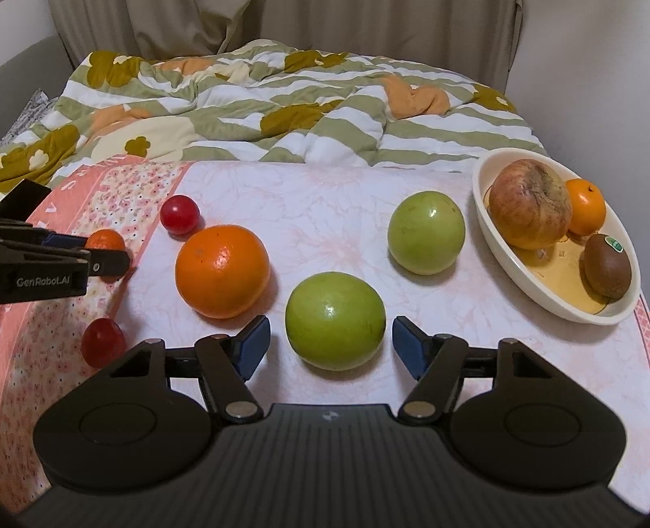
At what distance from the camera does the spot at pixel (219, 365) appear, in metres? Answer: The camera is 0.077 m from the spot at pixel (219, 365).
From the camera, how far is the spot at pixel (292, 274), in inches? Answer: About 7.9 in from the camera.
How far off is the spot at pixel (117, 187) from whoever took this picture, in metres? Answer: It's about 0.255 m away.
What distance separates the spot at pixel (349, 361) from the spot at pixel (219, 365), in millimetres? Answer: roughly 76 mm
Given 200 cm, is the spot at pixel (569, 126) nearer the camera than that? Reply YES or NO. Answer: YES
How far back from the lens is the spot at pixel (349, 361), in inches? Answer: Its depth is about 5.4 in.
